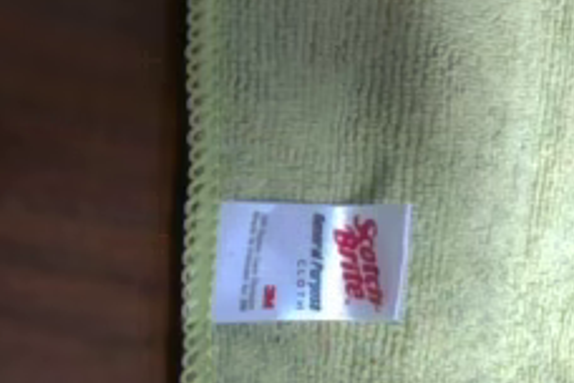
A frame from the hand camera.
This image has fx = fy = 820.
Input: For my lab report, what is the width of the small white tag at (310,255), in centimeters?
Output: 2.0 centimeters
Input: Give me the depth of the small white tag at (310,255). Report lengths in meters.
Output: 0.144 meters
